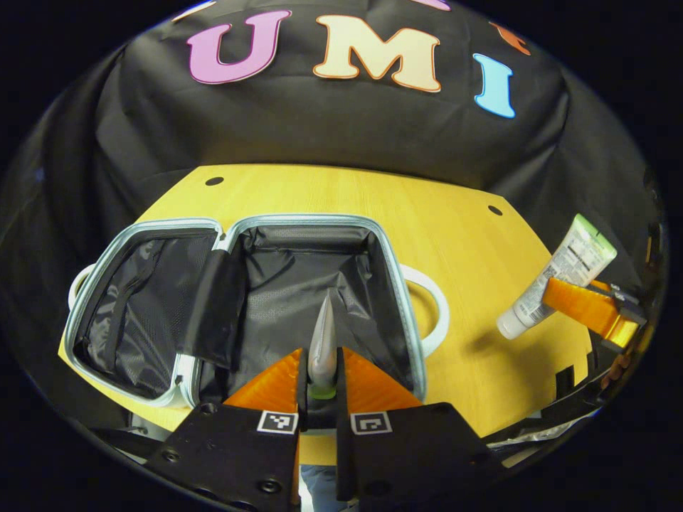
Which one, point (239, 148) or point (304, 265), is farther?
point (239, 148)

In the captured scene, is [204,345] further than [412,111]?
No

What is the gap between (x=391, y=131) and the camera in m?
0.53

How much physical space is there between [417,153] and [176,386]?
0.75m

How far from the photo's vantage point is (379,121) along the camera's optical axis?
510mm

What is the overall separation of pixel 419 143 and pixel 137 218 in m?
1.07

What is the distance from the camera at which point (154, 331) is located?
185 millimetres

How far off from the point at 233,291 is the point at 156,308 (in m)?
0.11

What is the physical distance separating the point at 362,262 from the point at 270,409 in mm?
292

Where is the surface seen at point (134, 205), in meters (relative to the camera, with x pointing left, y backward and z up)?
(0.797, -0.591, 0.232)

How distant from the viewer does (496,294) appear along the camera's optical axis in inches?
13.60

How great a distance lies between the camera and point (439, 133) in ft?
1.73

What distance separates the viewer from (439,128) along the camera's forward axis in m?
0.51

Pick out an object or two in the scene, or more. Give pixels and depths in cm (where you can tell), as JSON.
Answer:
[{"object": "white carry handle", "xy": [437, 313]}, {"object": "thin silver tube", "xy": [321, 335], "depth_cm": 11.3}, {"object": "yellow table", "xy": [477, 241], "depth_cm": 45.7}, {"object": "pale blue suitcase", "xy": [395, 263], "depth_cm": 27.6}]

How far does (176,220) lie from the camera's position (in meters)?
0.30

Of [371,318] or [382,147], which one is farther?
[382,147]

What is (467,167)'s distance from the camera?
608mm

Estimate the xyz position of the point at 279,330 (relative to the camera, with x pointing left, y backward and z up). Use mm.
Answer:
(73, -252, -101)
